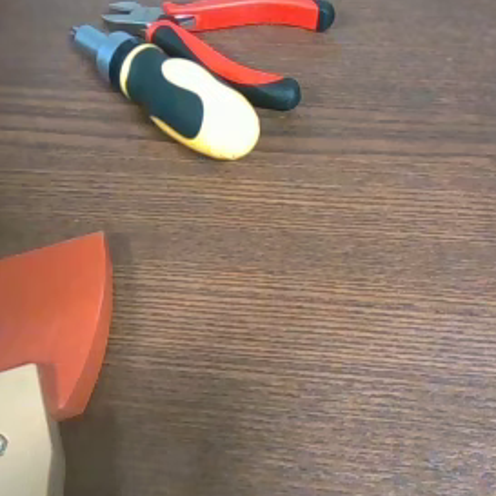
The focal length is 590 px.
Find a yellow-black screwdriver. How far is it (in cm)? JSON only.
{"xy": [195, 106], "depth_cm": 22.9}
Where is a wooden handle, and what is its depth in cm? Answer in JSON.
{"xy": [4, 486], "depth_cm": 17.4}
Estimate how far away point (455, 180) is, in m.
0.24
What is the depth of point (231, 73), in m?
0.26
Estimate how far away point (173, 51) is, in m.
0.27
